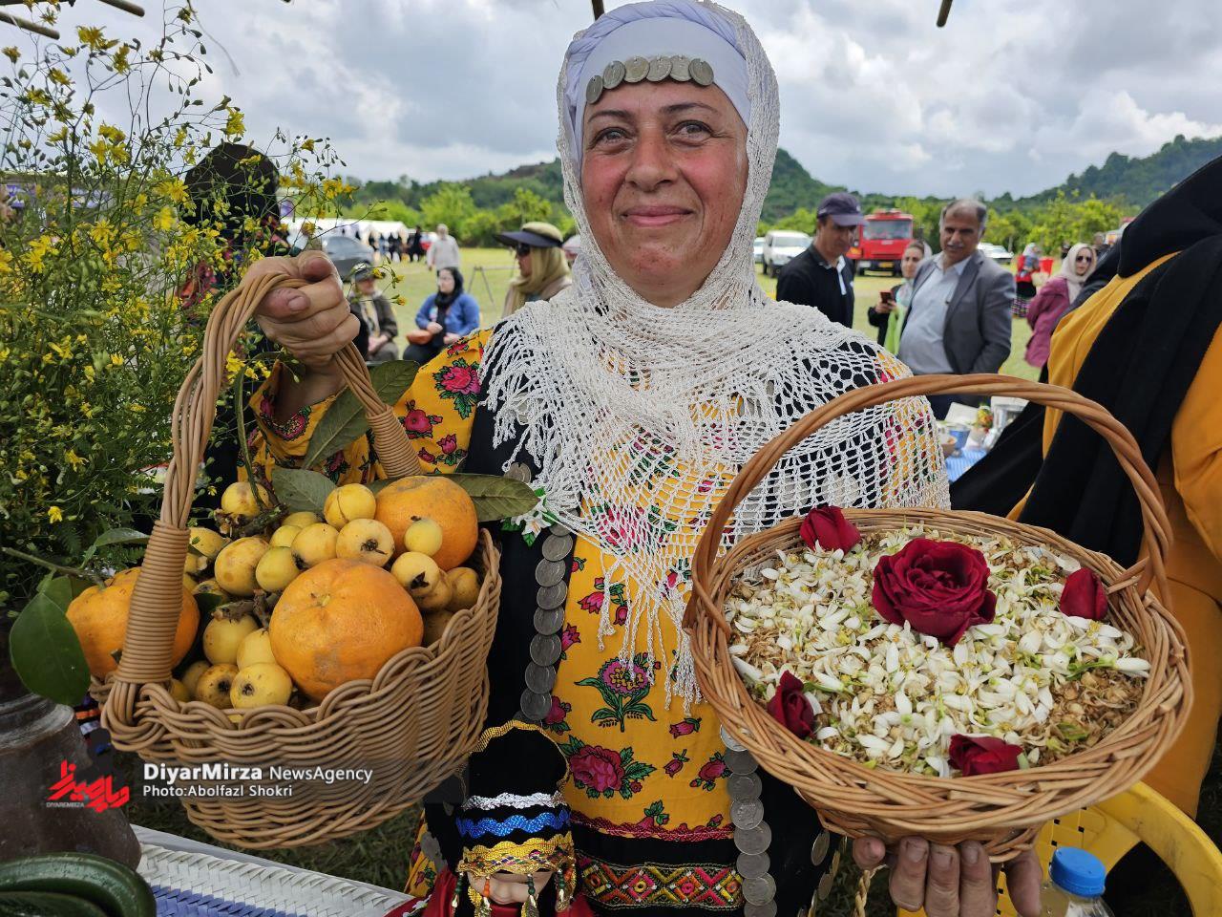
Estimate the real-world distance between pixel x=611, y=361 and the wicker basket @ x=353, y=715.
43.7 cm
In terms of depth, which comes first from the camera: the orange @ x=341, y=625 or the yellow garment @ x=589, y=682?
The orange
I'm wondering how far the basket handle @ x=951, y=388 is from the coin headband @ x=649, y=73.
36.1 cm
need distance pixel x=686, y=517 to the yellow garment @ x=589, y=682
15.3 cm
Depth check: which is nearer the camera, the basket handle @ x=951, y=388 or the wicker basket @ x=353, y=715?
The wicker basket
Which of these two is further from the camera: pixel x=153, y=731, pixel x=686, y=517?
Pixel x=686, y=517
